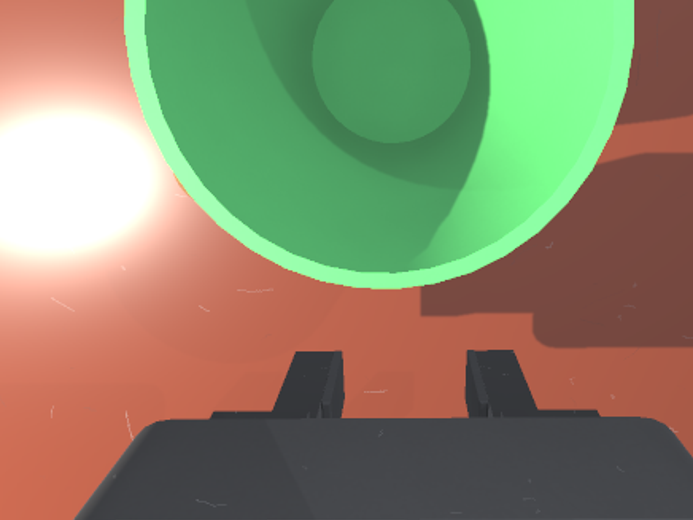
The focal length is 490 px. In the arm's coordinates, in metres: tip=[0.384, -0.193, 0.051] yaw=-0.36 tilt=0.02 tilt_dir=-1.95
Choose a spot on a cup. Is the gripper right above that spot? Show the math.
Cup: pixel (379, 51)
Going straight down, the gripper lands at: (404, 309)
Offset right in the image: about -0.007 m
Offset up in the image: about 0.088 m
Image right, in the arm's axes = (cos(yaw), sin(yaw)) = (cos(-0.36), sin(-0.36)) = (0.936, -0.352)
Image up, in the arm's axes = (-sin(yaw), cos(yaw)) = (0.352, 0.936)
Move = offset right * image right + offset up * image up = -0.007 * (0.936, -0.352) + 0.088 * (0.352, 0.936) = (0.024, 0.085) m
New position = tip + move = (0.384, -0.193) + (0.024, 0.085) = (0.408, -0.108) m
Distance to move = sqrt(0.024^2 + 0.085^2) = 0.088 m
Lined up (within 0.02 m)? 0.088 >= 0.02, so no
